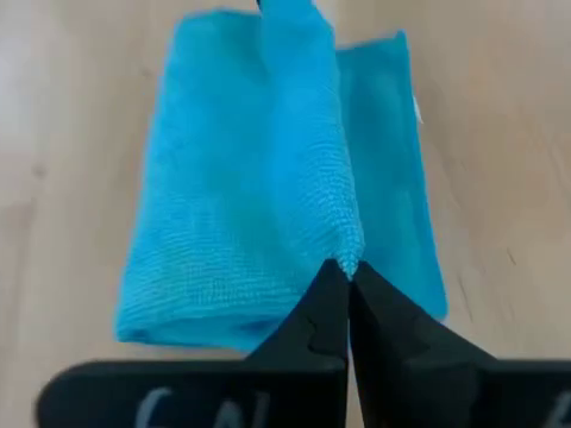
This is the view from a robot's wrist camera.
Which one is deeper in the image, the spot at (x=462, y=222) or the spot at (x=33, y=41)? spot at (x=33, y=41)
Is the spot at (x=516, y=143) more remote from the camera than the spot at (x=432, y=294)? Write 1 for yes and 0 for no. 1
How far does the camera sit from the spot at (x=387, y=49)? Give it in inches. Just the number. 7.9
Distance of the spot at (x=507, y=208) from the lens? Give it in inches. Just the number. 6.4
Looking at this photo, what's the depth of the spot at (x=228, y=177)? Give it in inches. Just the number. 5.7
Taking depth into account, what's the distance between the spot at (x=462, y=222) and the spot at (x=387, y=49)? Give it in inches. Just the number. 4.0
